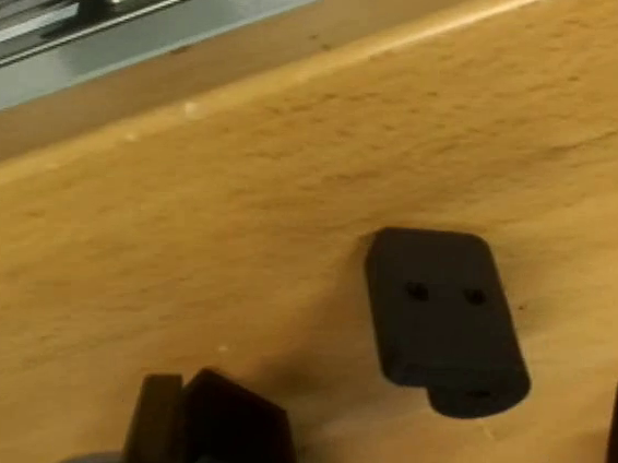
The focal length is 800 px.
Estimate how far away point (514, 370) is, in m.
0.18
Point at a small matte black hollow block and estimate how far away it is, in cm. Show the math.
Pixel: (442, 319)
Endpoints: (414, 230), (468, 417)
Size in pixels = √((468 − 414)² + (417 − 230)²) = 195 px
Physical size ≈ 4.8 cm
Depth = focal length × physical size / size in pixels = 800 × 4.8 / 195 = 19.7 cm
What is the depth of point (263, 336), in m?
0.22
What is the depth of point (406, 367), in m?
0.17
